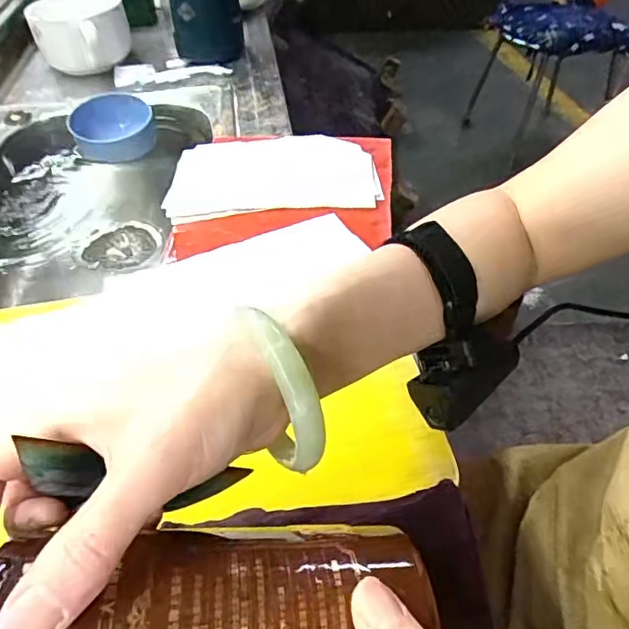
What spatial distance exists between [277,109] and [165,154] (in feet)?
0.56

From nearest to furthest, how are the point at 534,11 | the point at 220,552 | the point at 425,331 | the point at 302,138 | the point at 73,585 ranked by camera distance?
the point at 73,585
the point at 220,552
the point at 425,331
the point at 302,138
the point at 534,11

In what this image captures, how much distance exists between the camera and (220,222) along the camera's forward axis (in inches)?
20.61

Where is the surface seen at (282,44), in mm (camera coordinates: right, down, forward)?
(-107, -895, 1715)

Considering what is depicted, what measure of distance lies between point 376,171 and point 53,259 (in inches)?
14.54

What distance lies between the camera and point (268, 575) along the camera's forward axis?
0.635 feet

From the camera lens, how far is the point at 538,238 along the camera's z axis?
1.047 feet

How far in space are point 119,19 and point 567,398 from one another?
1.08 meters

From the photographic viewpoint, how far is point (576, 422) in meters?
1.07

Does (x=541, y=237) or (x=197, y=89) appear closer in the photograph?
(x=541, y=237)

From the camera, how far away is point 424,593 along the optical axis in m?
0.22

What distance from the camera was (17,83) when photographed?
0.78 m

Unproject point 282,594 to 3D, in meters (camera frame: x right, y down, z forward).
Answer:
(-0.012, 0.099, 0.189)

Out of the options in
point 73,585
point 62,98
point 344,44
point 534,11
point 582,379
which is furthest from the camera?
point 344,44

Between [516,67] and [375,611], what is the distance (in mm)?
2879

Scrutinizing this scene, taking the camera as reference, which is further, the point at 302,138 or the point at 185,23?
the point at 185,23

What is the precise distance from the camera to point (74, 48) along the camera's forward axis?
80.5 centimetres

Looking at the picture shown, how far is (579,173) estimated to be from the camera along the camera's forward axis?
1.000 ft

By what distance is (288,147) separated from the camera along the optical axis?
0.64 meters

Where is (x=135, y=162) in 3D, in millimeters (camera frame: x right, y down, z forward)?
(-246, -210, 715)

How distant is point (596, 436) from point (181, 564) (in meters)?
1.06

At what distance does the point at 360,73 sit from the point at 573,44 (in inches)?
39.68

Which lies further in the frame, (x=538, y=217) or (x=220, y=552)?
(x=538, y=217)
